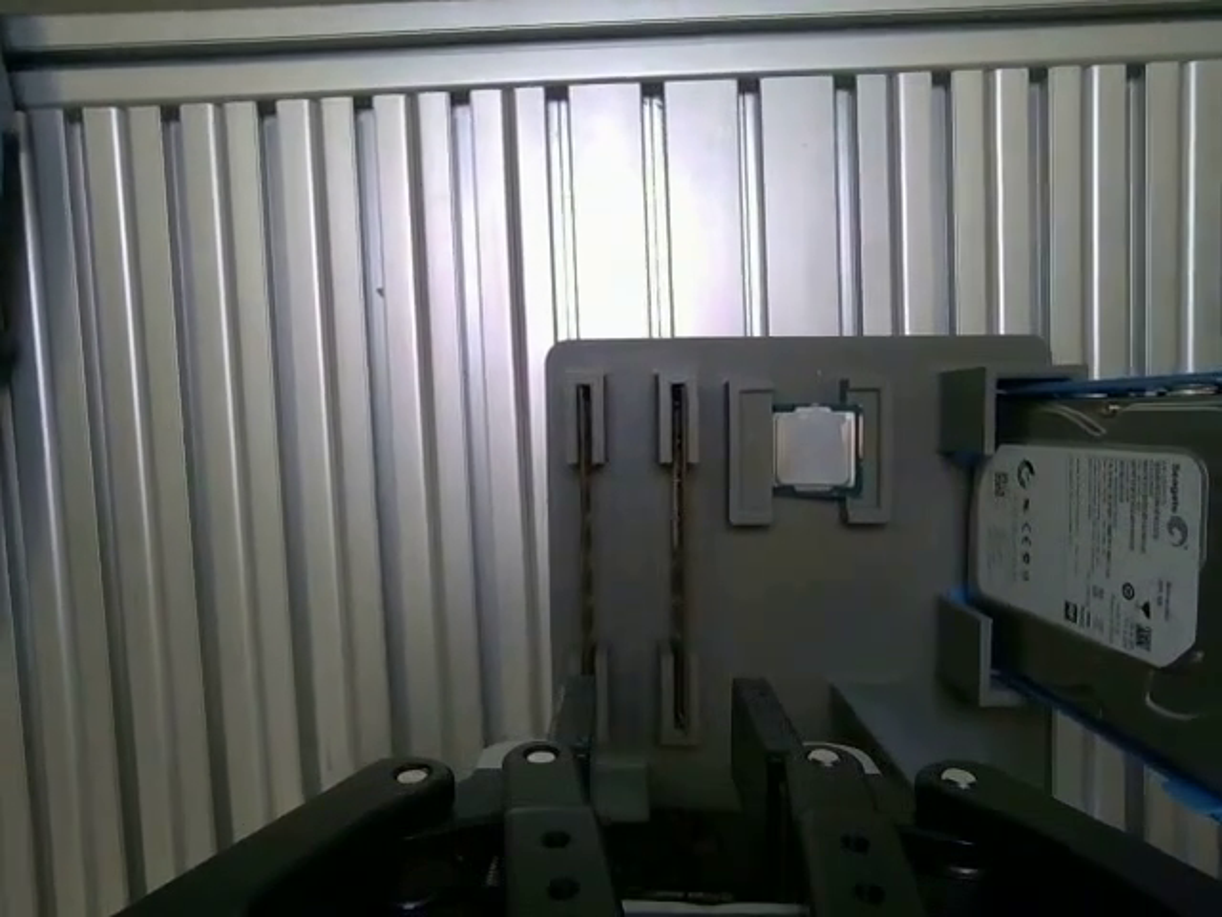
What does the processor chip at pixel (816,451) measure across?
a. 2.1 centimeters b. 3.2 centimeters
b
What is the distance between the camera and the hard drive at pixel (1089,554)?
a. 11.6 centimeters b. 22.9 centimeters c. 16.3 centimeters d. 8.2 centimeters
b
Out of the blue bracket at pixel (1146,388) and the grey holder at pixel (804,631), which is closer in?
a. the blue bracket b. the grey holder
a
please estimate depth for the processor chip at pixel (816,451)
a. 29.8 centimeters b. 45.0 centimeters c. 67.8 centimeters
a
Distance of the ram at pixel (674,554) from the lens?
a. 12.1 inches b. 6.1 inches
a
